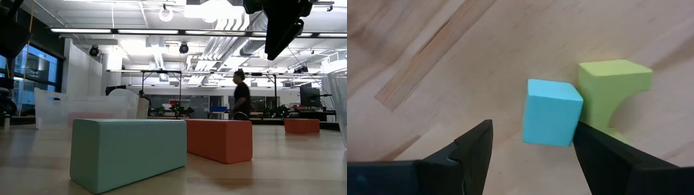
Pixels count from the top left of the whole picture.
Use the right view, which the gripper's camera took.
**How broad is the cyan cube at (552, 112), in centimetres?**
3.0

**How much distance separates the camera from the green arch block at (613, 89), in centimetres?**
9.2

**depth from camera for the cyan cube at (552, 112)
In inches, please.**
3.7

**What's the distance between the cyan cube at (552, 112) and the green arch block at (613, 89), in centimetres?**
3.4

